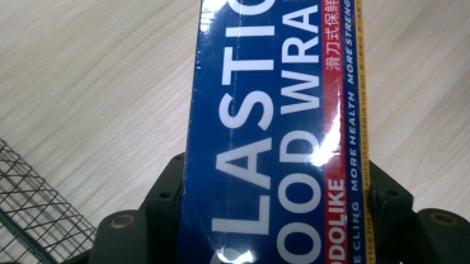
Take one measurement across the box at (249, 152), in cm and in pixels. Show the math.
Actual size ≈ 4.9 cm
Endpoints: (186, 152), (367, 152)
Size in pixels = 367 − 186 = 181 px
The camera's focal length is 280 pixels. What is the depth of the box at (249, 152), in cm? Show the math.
Distance = focal length × actual size ÷ size in pixels = 280 × 4.9 ÷ 181 = 7.6 cm
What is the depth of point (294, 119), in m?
0.075
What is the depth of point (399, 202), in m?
0.070
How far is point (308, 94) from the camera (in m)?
0.076
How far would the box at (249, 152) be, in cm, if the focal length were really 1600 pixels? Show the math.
Distance = focal length × actual size ÷ size in pixels = 1600 × 4.9 ÷ 181 = 43.3 cm
